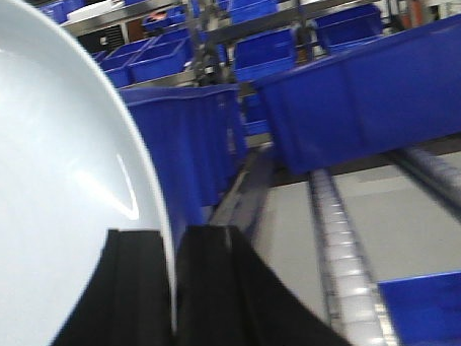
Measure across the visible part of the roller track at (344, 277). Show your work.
True size ≈ 4.5 cm
Endpoints: (322, 287), (370, 268)
Apparent size = √((370 - 322)² + (287 - 268)²) = 52 px
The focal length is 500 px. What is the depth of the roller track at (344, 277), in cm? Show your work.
Depth = focal length × true size / apparent size = 500 × 4.5 / 52 = 43.3 cm
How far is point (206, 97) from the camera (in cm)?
78.5
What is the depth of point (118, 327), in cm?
8.1
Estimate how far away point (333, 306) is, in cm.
38.8
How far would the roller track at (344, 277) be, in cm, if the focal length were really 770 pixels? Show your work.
Depth = focal length × true size / apparent size = 770 × 4.5 / 52 = 66.6 cm
